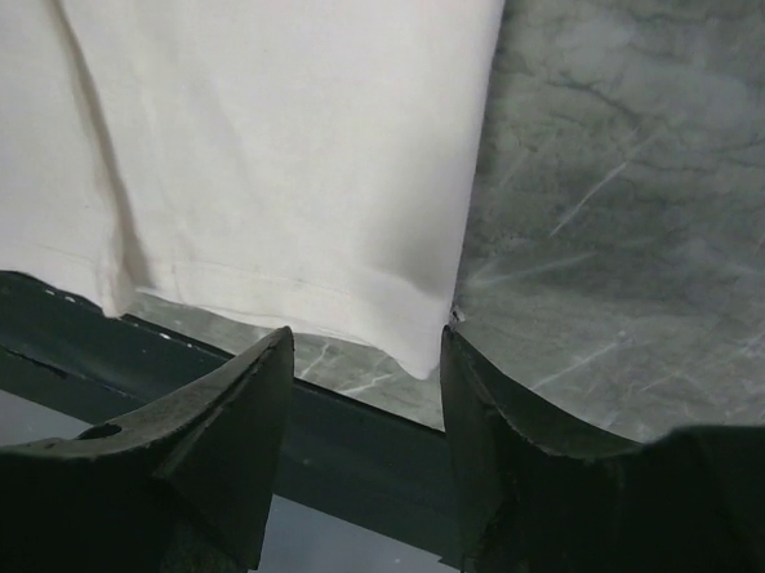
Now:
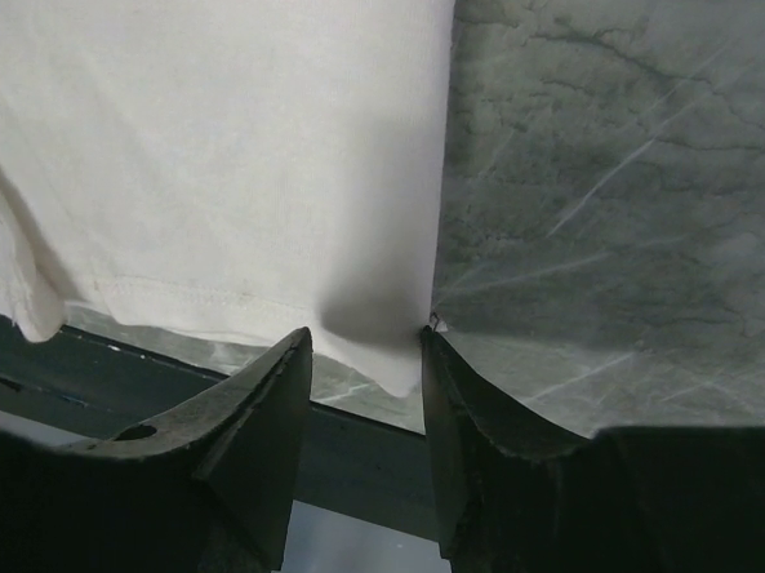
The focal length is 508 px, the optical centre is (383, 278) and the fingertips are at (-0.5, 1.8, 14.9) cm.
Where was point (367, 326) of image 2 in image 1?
[399, 313]
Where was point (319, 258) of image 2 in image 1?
[367, 250]
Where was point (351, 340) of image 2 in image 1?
[385, 326]
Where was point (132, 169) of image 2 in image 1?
[230, 168]
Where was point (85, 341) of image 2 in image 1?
[140, 328]
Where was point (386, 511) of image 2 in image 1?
[390, 516]
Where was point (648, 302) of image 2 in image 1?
[627, 296]
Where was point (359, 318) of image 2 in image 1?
[393, 305]
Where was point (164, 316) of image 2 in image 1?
[226, 299]
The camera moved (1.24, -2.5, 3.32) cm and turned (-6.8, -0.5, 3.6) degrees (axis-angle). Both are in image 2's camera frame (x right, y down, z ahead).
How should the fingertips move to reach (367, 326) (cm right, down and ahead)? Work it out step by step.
Same point in image 1: (399, 313)
Lens distortion: small
With the camera's turn undone = (399, 313) rotated by (6.8, 0.5, -3.6) degrees = (404, 251)
Disparity in y = 251 - 326 = -75 px
Pixels from centre = 251 - 278 = -27 px
Depth = (focal length · move down - pixels from centre · move ahead) / disparity = (508 · (-2.5) - (-27) · 3.32) / (-75) = (-1270 - (-89.64)) / (-75) = -1180.36 / (-75) = 15.7 cm
Right of the camera = (x - centre x) · depth / focal length = (367 - 383) · 15.7 / 508 = -0.5 cm
Down from the camera = (y - centre y) · depth / focal length = (326 - 278) · 15.7 / 508 = 1.5 cm
Offset = (right, down, depth) - fingertips = (-0.5, 1.5, 15.7) - (-0.5, 1.8, 14.9) = (0.0, -0.3, 0.8) cm
Would closing now pinch that exact spot? maybe
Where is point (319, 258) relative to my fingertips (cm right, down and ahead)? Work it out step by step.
Same point in image 1: (367, 250)
Lens distortion: small
With the camera's turn undone = (367, 250) rotated by (6.8, 0.5, -3.6) degrees = (368, 190)
Disparity in y = 190 - 258 = -68 px
Pixels from centre = 190 - 278 = -88 px
Depth = (focal length · move down - pixels from centre · move ahead) / disparity = (508 · (-2.5) - (-88) · 3.32) / (-68) = (-1270 - (-292.16)) / (-68) = -977.84 / (-68) = 14.4 cm
Right of the camera = (x - centre x) · depth / focal length = (319 - 383) · 14.4 / 508 = -1.8 cm
Down from the camera = (y - centre y) · depth / focal length = (258 - 278) · 14.4 / 508 = -0.6 cm
Offset = (right, down, depth) - fingertips = (-1.8, -0.6, 14.4) - (-0.5, 1.8, 14.9) = (-1.3, -2.4, -0.5) cm
Would closing now pinch that exact spot? no
